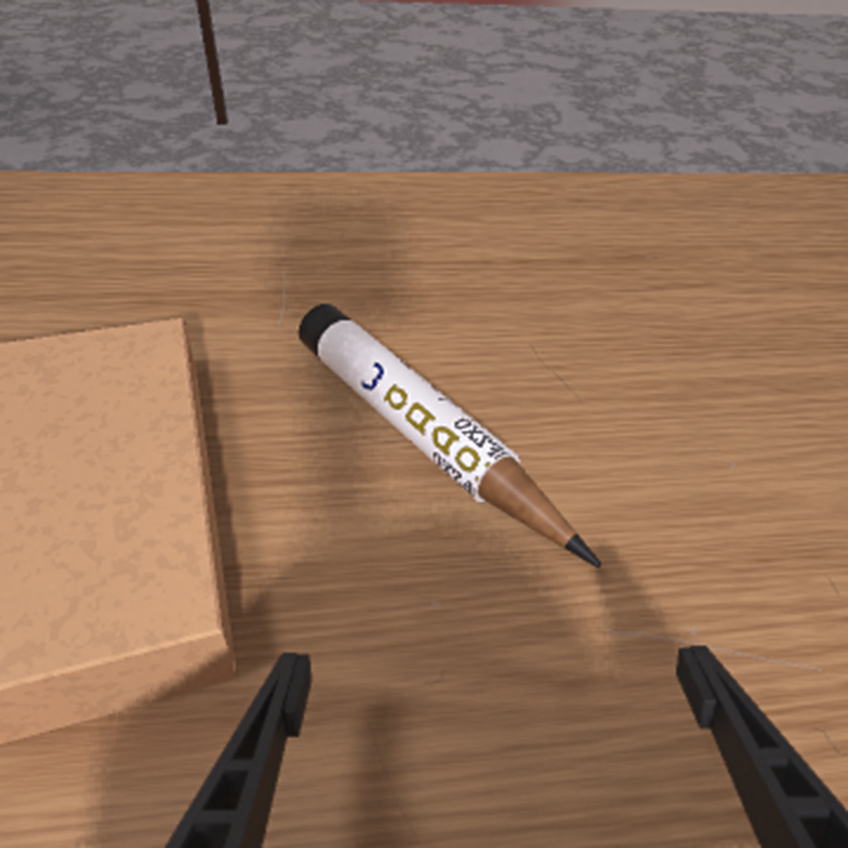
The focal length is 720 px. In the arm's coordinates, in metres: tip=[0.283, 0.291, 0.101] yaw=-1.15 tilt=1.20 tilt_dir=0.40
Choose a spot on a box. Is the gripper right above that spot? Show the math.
Box: at (36, 552)
Going straight down, the gripper lands at: (480, 740)
Gap right in the picture ~ -0.105 m
Gap up in the picture ~ 0.035 m
Picture right, in the arm's axes = (cos(yaw), sin(yaw)) = (cos(-1.15), sin(-1.15)) = (0.408, -0.913)
Picture up, in the arm's axes = (-sin(yaw), cos(yaw)) = (0.913, 0.408)
Move = gap right * picture right + gap up * picture up = -0.105 * (0.408, -0.913) + 0.035 * (0.913, 0.408) = (-0.011, 0.110) m
Target = tip + move = (0.283, 0.291) + (-0.011, 0.110) = (0.272, 0.401) m
Distance to move = sqrt((-0.011)**2 + 0.110**2) = 0.111 m
Lined up (within 0.02 m)? 0.111 >= 0.02, so no
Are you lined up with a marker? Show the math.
Marker: at (436, 425)
Going straight down, the gripper lands at: (480, 740)
Gap right in the picture ~ -0.010 m
Gap up in the picture ~ 0.087 m
Picture right, in the arm's axes = (cos(yaw), sin(yaw)) = (cos(-1.15), sin(-1.15)) = (0.408, -0.913)
Picture up, in the arm's axes = (-sin(yaw), cos(yaw)) = (0.913, 0.408)
Move = gap right * picture right + gap up * picture up = -0.010 * (0.408, -0.913) + 0.087 * (0.913, 0.408) = (0.075, 0.045) m
Target = tip + move = (0.283, 0.291) + (0.075, 0.045) = (0.358, 0.336) m
Distance to move = sqrt(0.075**2 + 0.045**2) = 0.087 m
Lined up (within 0.02 m)? 0.087 >= 0.02, so no
